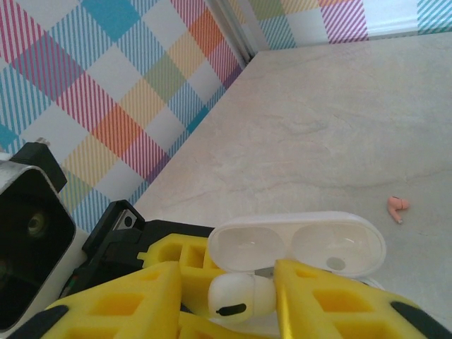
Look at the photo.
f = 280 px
[INFO] left-right and up-down from the tool axis to the open lid at <296, 244>: Right: 2.4cm / up: 0.8cm
[INFO] gap fingertips the reddish-orange earbud at <397, 206>: 31.5cm
[INFO] the open lid at <296, 244> depth along approach from the jaw tips: 0.7cm
